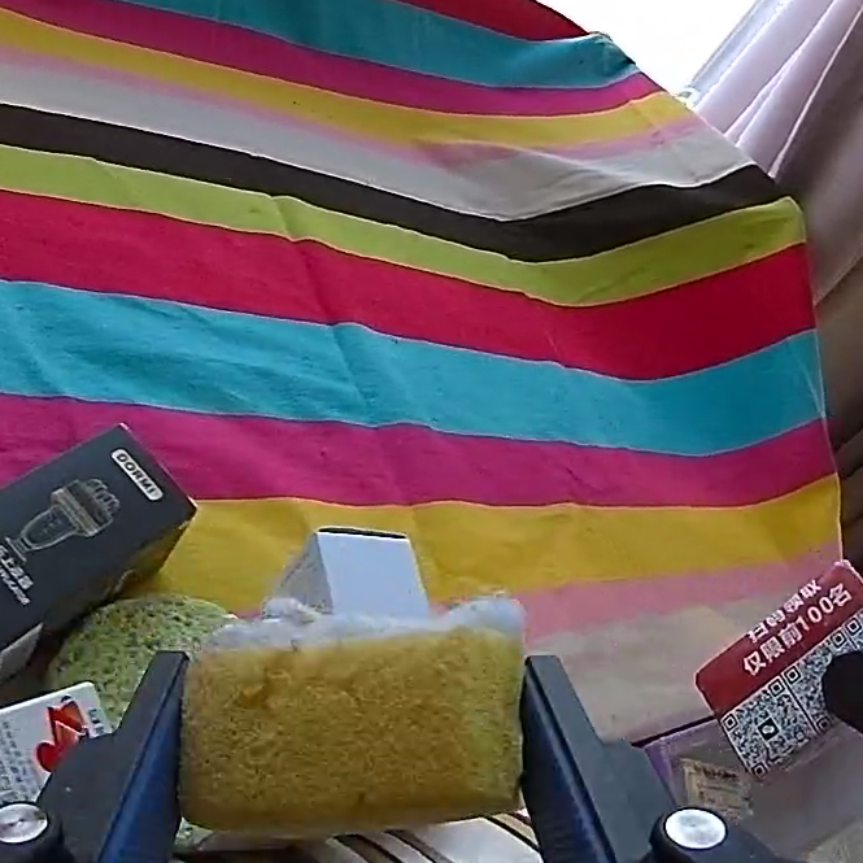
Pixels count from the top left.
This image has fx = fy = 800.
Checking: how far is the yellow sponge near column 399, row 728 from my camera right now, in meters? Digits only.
0.096
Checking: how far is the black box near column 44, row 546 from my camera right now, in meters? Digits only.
0.204
